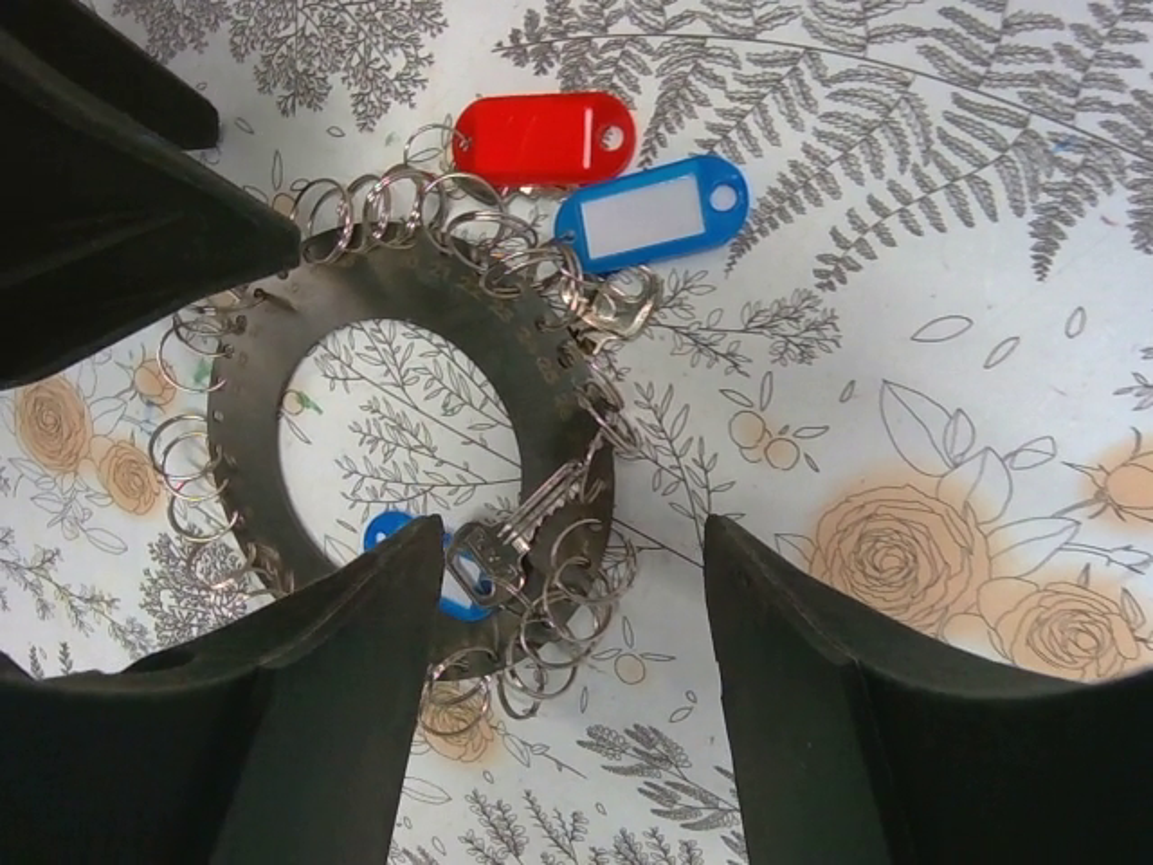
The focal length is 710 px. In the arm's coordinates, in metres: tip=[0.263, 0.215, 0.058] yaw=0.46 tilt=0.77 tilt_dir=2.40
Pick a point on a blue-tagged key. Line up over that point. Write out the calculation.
Blue-tagged key: pixel (681, 208)
Going straight down, the gripper lands at: (628, 485)
Offset right in the image ≈ 0.013 m
Offset up in the image ≈ 0.071 m
Image right, in the arm's axes = (cos(yaw), sin(yaw)) = (cos(0.46), sin(0.46)) = (0.896, 0.444)
Image up, in the arm's axes = (-sin(yaw), cos(yaw)) = (-0.444, 0.896)
Move = offset right × image right + offset up × image up = 0.013 × (0.896, 0.444) + 0.071 × (-0.444, 0.896) = (-0.020, 0.069) m
Goal = tip + move = (0.263, 0.215) + (-0.020, 0.069) = (0.243, 0.284) m
Distance to move = √((-0.020)² + 0.069²) = 0.072 m
Lined up to begin with (within 0.02 m)? 0.072 ≥ 0.02, so no
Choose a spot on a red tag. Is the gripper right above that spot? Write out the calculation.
Red tag: pixel (550, 139)
Going straight down, the gripper lands at: (628, 485)
Offset right in the image ≈ -0.020 m
Offset up in the image ≈ 0.089 m
Image right, in the arm's axes = (cos(yaw), sin(yaw)) = (cos(0.46), sin(0.46)) = (0.896, 0.444)
Image up, in the arm's axes = (-sin(yaw), cos(yaw)) = (-0.444, 0.896)
Move = offset right × image right + offset up × image up = -0.020 × (0.896, 0.444) + 0.089 × (-0.444, 0.896) = (-0.057, 0.071) m
Goal = tip + move = (0.263, 0.215) + (-0.057, 0.071) = (0.206, 0.286) m
Distance to move = √((-0.057)² + 0.071²) = 0.091 m
Lined up (within 0.02 m)? 0.091 ≥ 0.02, so no
